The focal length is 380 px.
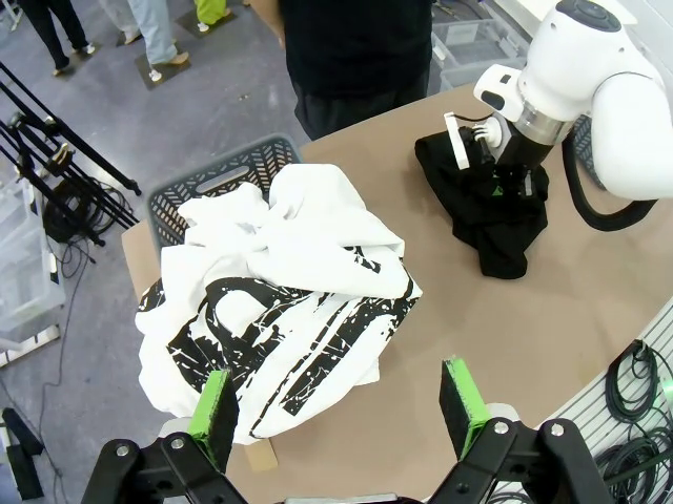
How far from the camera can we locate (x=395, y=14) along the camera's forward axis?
0.62m

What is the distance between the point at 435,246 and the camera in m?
0.58

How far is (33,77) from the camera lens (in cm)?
199.1

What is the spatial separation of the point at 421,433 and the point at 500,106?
44.0 centimetres

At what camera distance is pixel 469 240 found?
57.6cm

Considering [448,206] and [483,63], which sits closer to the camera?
[448,206]

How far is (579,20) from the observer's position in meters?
0.23

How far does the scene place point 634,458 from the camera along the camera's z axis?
0.55 meters

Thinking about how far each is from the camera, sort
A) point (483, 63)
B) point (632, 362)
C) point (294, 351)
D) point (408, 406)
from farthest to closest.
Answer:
point (483, 63)
point (632, 362)
point (408, 406)
point (294, 351)

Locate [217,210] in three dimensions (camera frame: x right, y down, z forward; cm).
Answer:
(-15.1, -5.5, 46.8)

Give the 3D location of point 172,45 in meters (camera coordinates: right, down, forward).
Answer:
(-0.890, -1.139, 1.739)

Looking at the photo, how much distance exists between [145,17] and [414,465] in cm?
203.2

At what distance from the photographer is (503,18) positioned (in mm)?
1960

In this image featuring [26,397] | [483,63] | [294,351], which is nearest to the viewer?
[294,351]

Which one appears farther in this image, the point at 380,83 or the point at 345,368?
the point at 380,83

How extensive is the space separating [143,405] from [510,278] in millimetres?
1417

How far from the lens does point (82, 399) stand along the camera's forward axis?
4.305 ft

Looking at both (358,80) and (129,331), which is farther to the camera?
(129,331)

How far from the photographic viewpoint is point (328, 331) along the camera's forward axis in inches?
13.99

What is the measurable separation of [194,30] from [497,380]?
2.45 meters

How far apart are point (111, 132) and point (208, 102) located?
0.57 metres

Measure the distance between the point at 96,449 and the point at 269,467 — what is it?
1.31 meters

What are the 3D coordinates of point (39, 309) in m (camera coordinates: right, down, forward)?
(-1.366, 0.258, 1.368)
